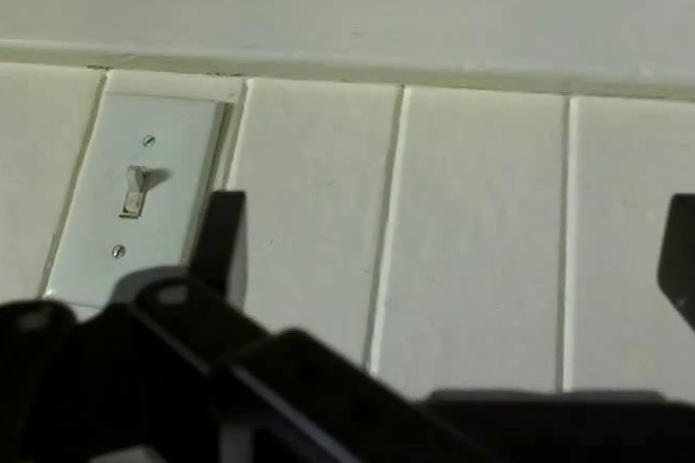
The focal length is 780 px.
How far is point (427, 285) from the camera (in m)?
0.36
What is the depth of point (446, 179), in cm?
37.8
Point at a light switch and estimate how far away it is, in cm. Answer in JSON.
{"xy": [138, 190], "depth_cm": 39.6}
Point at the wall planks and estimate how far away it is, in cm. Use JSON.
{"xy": [479, 218], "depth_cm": 36.7}
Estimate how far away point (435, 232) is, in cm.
36.8
